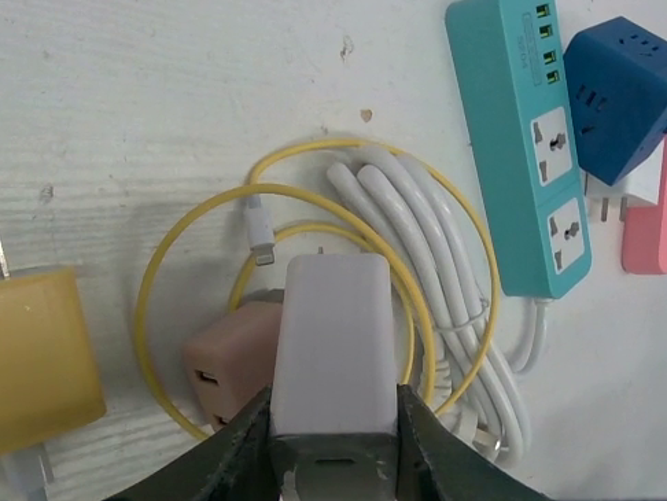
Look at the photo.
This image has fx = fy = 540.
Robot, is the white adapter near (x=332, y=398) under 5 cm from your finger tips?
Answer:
yes
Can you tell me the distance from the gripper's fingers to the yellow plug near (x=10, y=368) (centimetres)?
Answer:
roughly 8.2 cm
